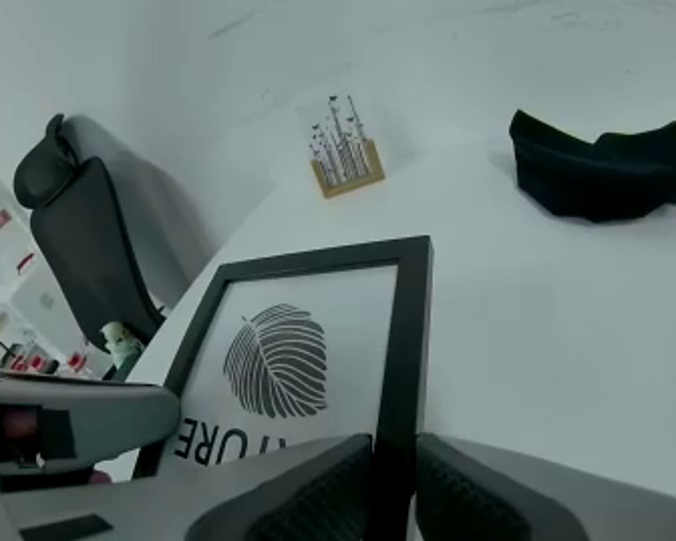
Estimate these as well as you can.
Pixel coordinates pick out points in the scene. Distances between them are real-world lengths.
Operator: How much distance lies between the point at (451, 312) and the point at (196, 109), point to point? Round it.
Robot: 63 centimeters.
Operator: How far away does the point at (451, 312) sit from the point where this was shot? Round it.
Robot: 23 centimeters.
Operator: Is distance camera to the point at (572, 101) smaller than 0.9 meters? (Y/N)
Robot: Y.
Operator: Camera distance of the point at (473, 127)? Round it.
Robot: 45 centimeters.
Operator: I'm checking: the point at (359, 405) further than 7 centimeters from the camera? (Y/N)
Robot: Y.
